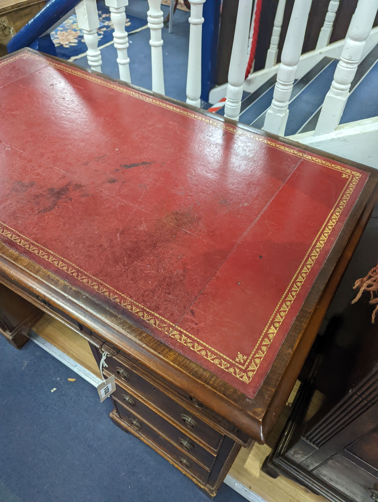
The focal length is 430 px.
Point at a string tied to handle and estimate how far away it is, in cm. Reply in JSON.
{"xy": [103, 364], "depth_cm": 104.4}
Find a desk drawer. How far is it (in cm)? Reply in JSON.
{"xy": [184, 400], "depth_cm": 86.9}
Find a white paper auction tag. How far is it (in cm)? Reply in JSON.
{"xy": [106, 388], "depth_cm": 97.6}
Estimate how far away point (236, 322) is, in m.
0.831
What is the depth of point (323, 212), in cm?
101.7
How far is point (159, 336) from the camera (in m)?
0.818
